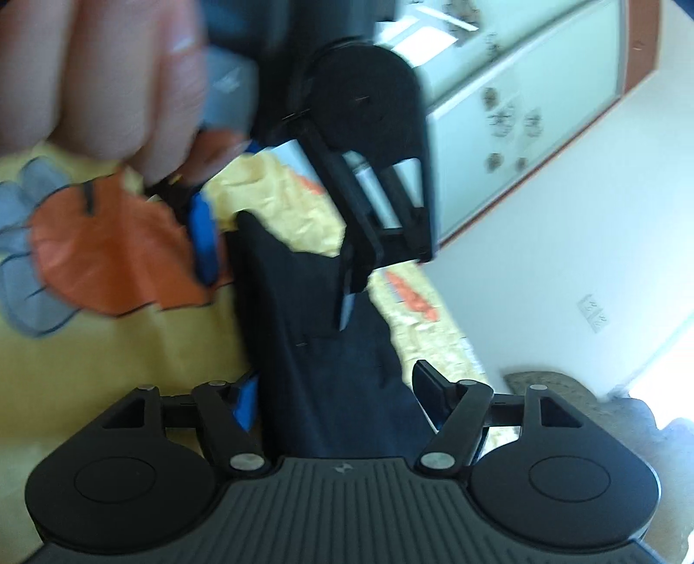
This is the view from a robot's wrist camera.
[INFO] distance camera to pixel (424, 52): 76.3 cm.
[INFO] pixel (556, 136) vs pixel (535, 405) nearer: Pixel (535, 405).
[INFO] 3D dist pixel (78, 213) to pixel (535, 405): 20.1 cm.
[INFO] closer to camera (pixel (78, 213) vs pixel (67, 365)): Pixel (67, 365).
